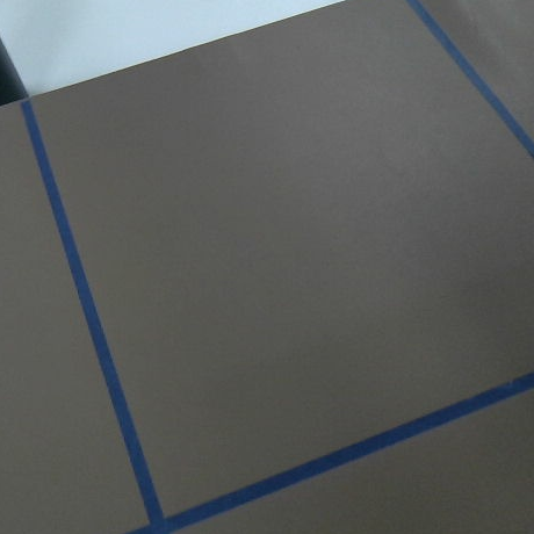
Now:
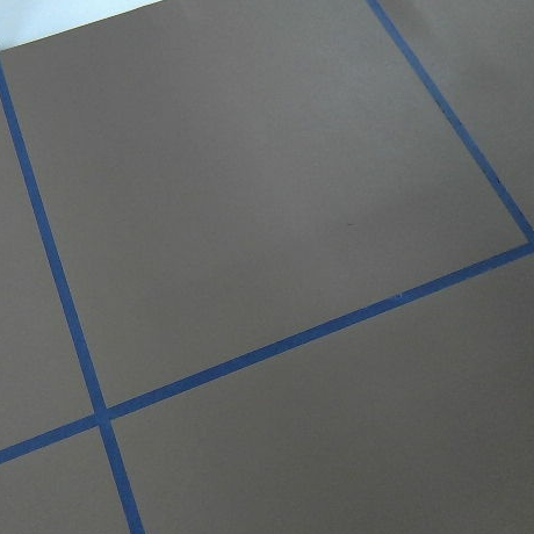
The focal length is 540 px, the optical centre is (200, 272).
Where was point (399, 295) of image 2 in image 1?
[507, 379]
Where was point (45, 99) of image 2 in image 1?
[84, 148]
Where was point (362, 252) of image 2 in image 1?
[459, 326]
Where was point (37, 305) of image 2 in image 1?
[79, 391]
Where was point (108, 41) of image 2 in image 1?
[152, 84]
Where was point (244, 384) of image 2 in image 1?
[329, 492]
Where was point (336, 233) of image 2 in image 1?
[425, 304]
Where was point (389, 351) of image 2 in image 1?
[502, 449]
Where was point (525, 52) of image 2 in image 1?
out of view
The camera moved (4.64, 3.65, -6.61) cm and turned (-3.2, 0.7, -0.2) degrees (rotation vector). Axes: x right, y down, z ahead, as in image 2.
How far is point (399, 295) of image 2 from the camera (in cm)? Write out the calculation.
Match in image 1: (507, 379)
Lens distortion: small
Without the rotation = (507, 379) rotated by (3.2, -0.7, 0.2) degrees = (495, 348)
Parallax in x = 495 - 399 = 96 px
Pixels from centre = 495 - 200 = 295 px
Depth = (focal length * move right - pixels from centre * move ahead) / parallax = (540 * 4.64 - 295 * (-6.61)) / 96 = (2505.6 - (-1949.95)) / 96 = 4455.55 / 96 = 46.4 cm
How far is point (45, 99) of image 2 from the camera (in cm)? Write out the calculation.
Match in image 1: (84, 148)
Lens distortion: small
Without the rotation = (84, 148) rotated by (3.2, -0.7, 0.2) degrees = (76, 115)
Parallax in x = 76 - 45 = 31 px
Pixels from centre = 76 - 200 = -124 px
Depth = (focal length * move right - pixels from centre * move ahead) / parallax = (540 * 4.64 - (-124) * (-6.61)) / 31 = (2505.6 - 819.64) / 31 = 1685.96 / 31 = 54.4 cm
